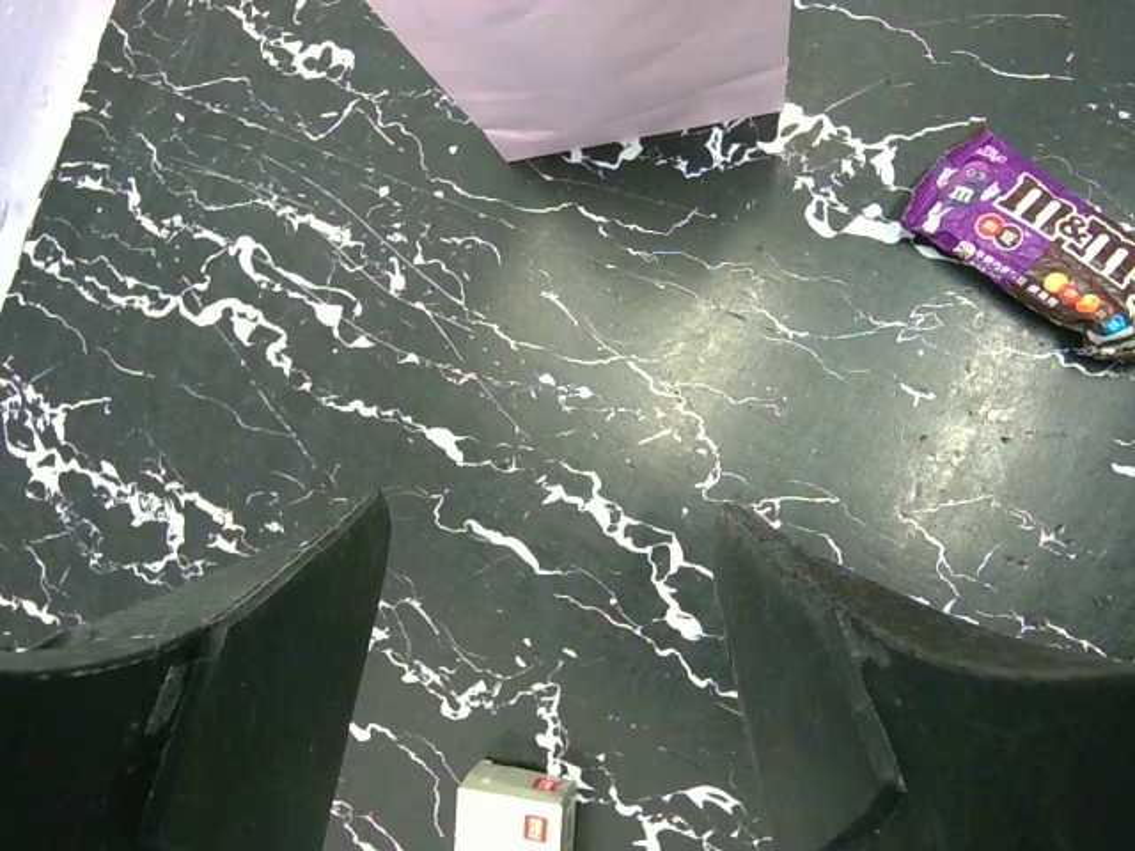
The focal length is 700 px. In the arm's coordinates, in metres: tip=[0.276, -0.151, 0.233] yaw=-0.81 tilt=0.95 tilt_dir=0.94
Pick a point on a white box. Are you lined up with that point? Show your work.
White box: pixel (509, 807)
Spot straight below the gripper: (654, 492)
Error right in the picture ≈ -0.068 m
Error up in the picture ≈ -0.157 m
Picture right, in the arm's axes = (cos(yaw), sin(yaw)) = (cos(-0.81), sin(-0.81)) = (0.689, -0.724)
Picture up, in the arm's axes = (-sin(yaw), cos(yaw)) = (0.724, 0.689)
Move = error right × picture right + error up × picture up = -0.068 × (0.689, -0.724) + (-0.157) × (0.724, 0.689) = (-0.161, -0.059) m
Goal = tip + move = (0.276, -0.151) + (-0.161, -0.059) = (0.115, -0.210) m
Length of the move = √((-0.161)² + (-0.059)²) = 0.171 m
Lined up (within 0.02 m)? 0.171 ≥ 0.02, so no
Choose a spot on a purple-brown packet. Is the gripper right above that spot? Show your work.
Purple-brown packet: pixel (983, 204)
Spot straight below the gripper: (654, 492)
Error right in the picture ≈ 0.150 m
Error up in the picture ≈ 0.130 m
Picture right, in the arm's axes = (cos(yaw), sin(yaw)) = (cos(-0.81), sin(-0.81)) = (0.689, -0.724)
Picture up, in the arm's axes = (-sin(yaw), cos(yaw)) = (0.724, 0.689)
Move = error right × picture right + error up × picture up = 0.150 × (0.689, -0.724) + 0.130 × (0.724, 0.689) = (0.197, -0.019) m
Goal = tip + move = (0.276, -0.151) + (0.197, -0.019) = (0.473, -0.170) m
Length of the move = √(0.197² + (-0.019)²) = 0.198 m
Lined up (within 0.02 m)? 0.198 ≥ 0.02, so no
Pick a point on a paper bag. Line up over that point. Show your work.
Paper bag: pixel (554, 75)
Spot straight below the gripper: (654, 492)
Error right in the picture ≈ -0.031 m
Error up in the picture ≈ 0.177 m
Picture right, in the arm's axes = (cos(yaw), sin(yaw)) = (cos(-0.81), sin(-0.81)) = (0.689, -0.724)
Picture up, in the arm's axes = (-sin(yaw), cos(yaw)) = (0.724, 0.689)
Move = error right × picture right + error up × picture up = -0.031 × (0.689, -0.724) + 0.177 × (0.724, 0.689) = (0.107, 0.144) m
Goal = tip + move = (0.276, -0.151) + (0.107, 0.144) = (0.383, -0.007) m
Length of the move = √(0.107² + 0.144²) = 0.179 m
Lined up already (within 0.02 m)? 0.179 ≥ 0.02, so no
